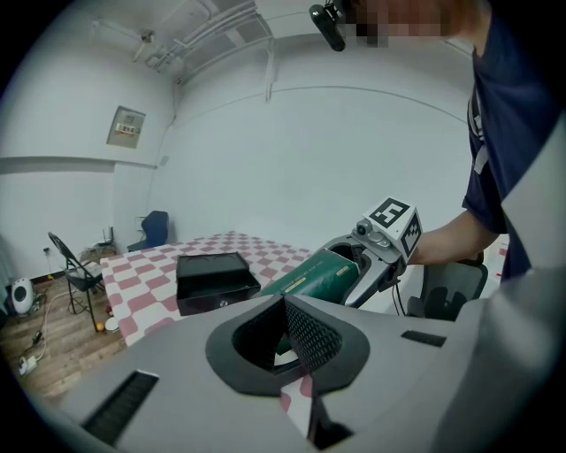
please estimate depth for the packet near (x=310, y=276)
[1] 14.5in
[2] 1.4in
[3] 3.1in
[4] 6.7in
[4] 6.7in
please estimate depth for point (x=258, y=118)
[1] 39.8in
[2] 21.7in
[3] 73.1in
[1] 39.8in
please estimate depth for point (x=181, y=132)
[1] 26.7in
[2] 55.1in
[2] 55.1in
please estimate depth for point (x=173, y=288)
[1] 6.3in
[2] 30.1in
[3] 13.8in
[3] 13.8in
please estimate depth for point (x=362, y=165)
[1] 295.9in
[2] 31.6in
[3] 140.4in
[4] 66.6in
[2] 31.6in
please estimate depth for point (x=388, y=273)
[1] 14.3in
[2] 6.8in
[2] 6.8in
